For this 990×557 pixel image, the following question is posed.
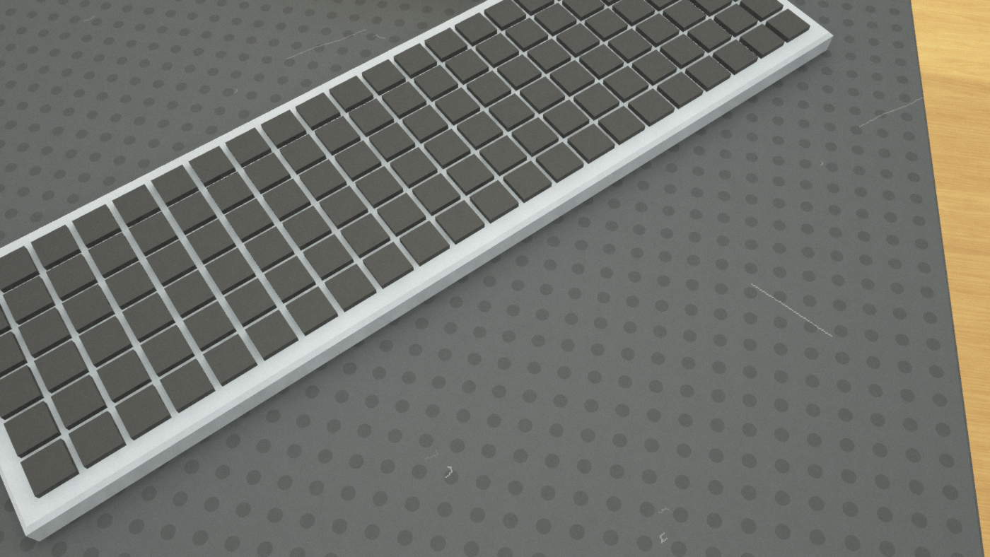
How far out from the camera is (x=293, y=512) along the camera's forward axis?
30.8 cm

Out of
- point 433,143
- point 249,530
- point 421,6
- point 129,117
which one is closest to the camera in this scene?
point 249,530

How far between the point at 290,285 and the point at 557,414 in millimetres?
126

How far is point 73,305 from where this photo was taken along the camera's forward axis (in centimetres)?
33.5

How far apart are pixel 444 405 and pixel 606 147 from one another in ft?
0.471

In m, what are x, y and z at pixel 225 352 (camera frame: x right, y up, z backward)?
(-0.110, -0.030, -0.323)

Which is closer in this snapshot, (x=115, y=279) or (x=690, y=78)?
(x=115, y=279)

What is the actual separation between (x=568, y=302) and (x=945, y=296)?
16.8 cm

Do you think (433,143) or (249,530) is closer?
(249,530)

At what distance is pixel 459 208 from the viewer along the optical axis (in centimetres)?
35.8

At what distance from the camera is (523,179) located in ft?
1.199

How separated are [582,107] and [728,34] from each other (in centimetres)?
9.1

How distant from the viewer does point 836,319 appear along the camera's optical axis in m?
0.347

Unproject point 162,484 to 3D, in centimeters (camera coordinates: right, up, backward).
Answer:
(-13.2, -8.2, -31.4)

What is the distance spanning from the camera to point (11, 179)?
15.33 inches

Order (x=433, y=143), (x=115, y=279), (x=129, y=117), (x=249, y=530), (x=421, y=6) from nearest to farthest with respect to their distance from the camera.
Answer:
(x=249, y=530) < (x=115, y=279) < (x=433, y=143) < (x=129, y=117) < (x=421, y=6)

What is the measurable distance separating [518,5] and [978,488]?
0.960 m

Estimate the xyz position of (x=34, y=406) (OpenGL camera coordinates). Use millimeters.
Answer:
(-182, -50, -313)

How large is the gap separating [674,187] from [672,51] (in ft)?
0.248

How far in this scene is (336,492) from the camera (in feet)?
1.022

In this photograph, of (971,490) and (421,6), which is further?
(421,6)

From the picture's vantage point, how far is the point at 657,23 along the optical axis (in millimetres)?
415

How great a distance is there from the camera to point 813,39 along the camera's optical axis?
412 mm
